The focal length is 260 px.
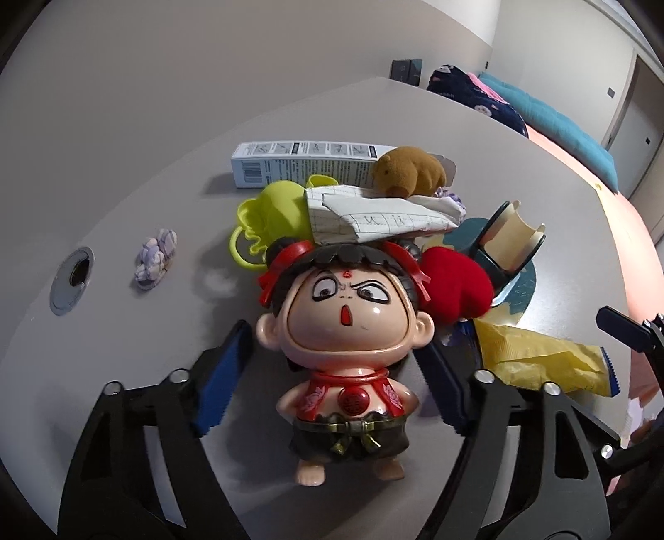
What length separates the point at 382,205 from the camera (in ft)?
0.380

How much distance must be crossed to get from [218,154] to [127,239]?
117mm

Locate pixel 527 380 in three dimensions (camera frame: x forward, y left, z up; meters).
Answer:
(0.090, -0.095, -0.057)

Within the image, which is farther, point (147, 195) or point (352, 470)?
point (147, 195)

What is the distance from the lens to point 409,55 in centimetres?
44.3

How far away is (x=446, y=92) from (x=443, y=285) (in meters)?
0.630

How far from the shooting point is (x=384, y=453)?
0.061 meters

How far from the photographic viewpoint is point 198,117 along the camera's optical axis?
0.658 ft

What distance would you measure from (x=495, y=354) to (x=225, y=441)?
13.4 cm

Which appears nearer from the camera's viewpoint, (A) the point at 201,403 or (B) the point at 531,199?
(A) the point at 201,403

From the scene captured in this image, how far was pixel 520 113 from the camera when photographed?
119.2 centimetres

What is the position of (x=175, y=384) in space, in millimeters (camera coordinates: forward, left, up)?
(64, 50, -38)

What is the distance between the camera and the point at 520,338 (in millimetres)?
103

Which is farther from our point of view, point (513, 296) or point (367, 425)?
point (513, 296)

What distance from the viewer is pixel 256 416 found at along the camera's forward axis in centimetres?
9.8

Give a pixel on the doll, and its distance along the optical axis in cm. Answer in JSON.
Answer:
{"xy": [345, 345], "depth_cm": 7.6}

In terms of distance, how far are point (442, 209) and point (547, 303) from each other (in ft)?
0.375

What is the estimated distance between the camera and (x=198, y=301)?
12.8 centimetres
